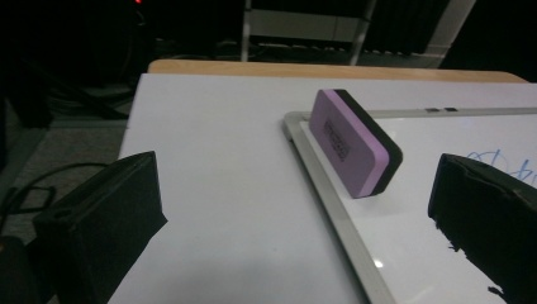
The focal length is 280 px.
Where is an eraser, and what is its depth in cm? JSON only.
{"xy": [355, 142], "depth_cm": 23.1}
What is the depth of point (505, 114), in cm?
40.2
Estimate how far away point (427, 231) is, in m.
0.224
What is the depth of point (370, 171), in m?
0.215
